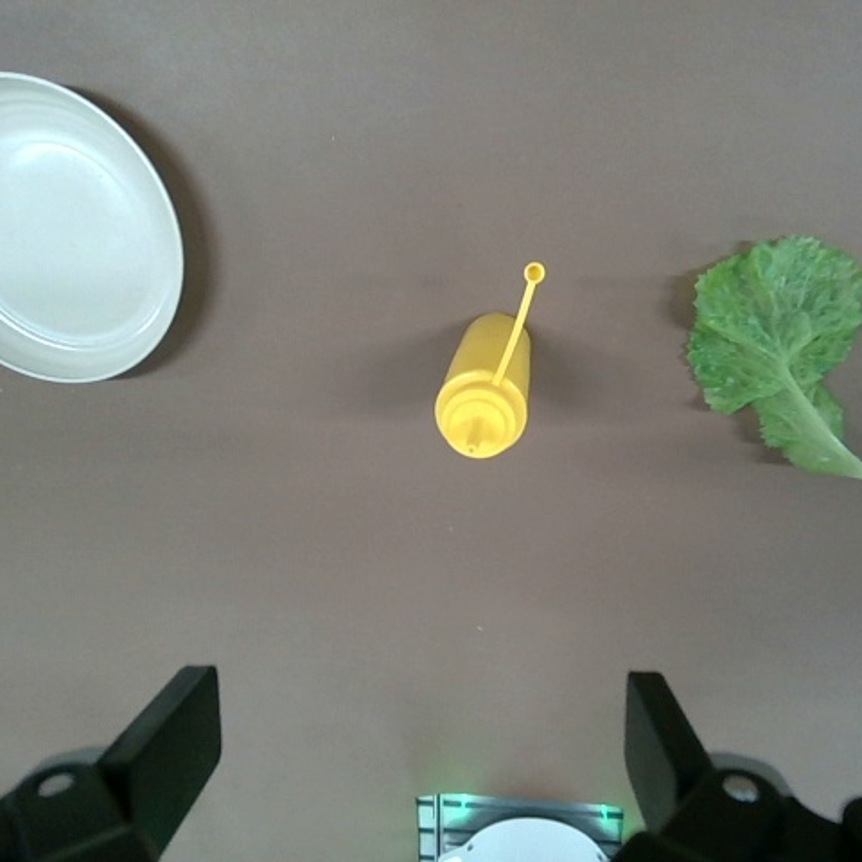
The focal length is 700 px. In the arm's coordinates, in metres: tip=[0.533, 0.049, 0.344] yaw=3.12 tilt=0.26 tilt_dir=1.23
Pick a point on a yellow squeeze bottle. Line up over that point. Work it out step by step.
Yellow squeeze bottle: at (480, 404)
Spot straight below the gripper: (481, 416)
Gap right in the picture ≈ -0.001 m
Gap up in the picture ≈ 0.006 m
Picture right, in the arm's axes = (cos(yaw), sin(yaw)) = (cos(3.12), sin(3.12)) = (-1.000, 0.022)
Picture up, in the arm's axes = (-sin(yaw), cos(yaw)) = (-0.022, -1.000)
Move = gap right * picture right + gap up * picture up = -0.001 * (-1.000, 0.022) + 0.006 * (-0.022, -1.000) = (0.001, -0.006) m
Goal = tip + move = (0.533, 0.049) + (0.001, -0.006) = (0.534, 0.043) m
Distance to move = sqrt(0.001^2 + (-0.006)^2) = 0.006 m
Lined up before moving (within 0.02 m)? 0.006 < 0.02, so yes
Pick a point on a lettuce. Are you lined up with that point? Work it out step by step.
Lettuce: at (780, 315)
Spot straight below the gripper: (481, 416)
Gap right in the picture ≈ 0.183 m
Gap up in the picture ≈ 0.026 m
Picture right, in the arm's axes = (cos(yaw), sin(yaw)) = (cos(3.12), sin(3.12)) = (-1.000, 0.022)
Picture up, in the arm's axes = (-sin(yaw), cos(yaw)) = (-0.022, -1.000)
Move = gap right * picture right + gap up * picture up = 0.183 * (-1.000, 0.022) + 0.026 * (-0.022, -1.000) = (-0.184, -0.022) m
Goal = tip + move = (0.533, 0.049) + (-0.184, -0.022) = (0.349, 0.027) m
Distance to move = sqrt((-0.184)^2 + (-0.022)^2) = 0.185 m
Lined up (within 0.02 m)? 0.185 >= 0.02, so no
